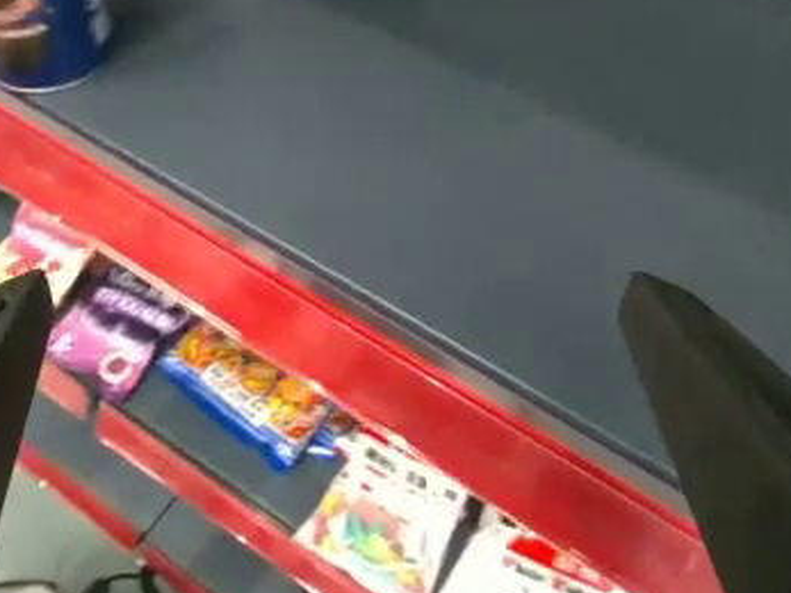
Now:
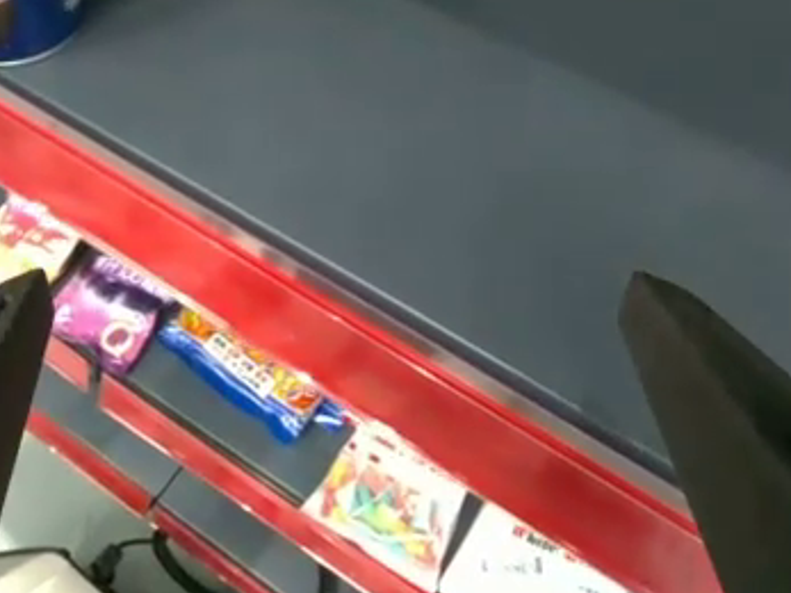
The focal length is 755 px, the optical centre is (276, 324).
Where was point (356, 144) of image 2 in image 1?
[362, 170]
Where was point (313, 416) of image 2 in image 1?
[306, 446]
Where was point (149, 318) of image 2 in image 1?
[147, 348]
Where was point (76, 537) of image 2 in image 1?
[63, 570]
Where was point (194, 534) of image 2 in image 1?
[182, 571]
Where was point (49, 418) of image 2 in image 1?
[40, 451]
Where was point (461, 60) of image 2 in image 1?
[458, 98]
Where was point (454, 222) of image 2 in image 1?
[452, 241]
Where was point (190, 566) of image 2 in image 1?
out of view
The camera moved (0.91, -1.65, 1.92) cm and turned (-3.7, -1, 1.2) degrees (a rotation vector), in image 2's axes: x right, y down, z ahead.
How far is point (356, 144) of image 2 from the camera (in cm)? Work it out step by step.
Match in image 1: (362, 170)
Lens distortion: small
With the camera's turn undone = (362, 170) rotated by (3.7, 1, -1.2) degrees = (373, 116)
Disparity in y = 116 - 144 = -28 px
Pixels from centre = 116 - 324 = -208 px
Depth = (focal length · move down - pixels from centre · move ahead) / disparity = (755 · (-1.65) - (-208) · 1.92) / (-28) = (-1245.75 - (-399.36)) / (-28) = -846.39 / (-28) = 30.2 cm
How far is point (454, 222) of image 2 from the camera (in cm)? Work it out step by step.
Match in image 1: (452, 241)
Lens distortion: small
With the camera's turn undone = (452, 241) rotated by (3.7, 1, -1.2) degrees = (465, 187)
Disparity in y = 187 - 222 = -35 px
Pixels from centre = 187 - 324 = -137 px
Depth = (focal length · move down - pixels from centre · move ahead) / disparity = (755 · (-1.65) - (-137) · 1.92) / (-35) = (-1245.75 - (-263.04)) / (-35) = -982.71 / (-35) = 28.1 cm
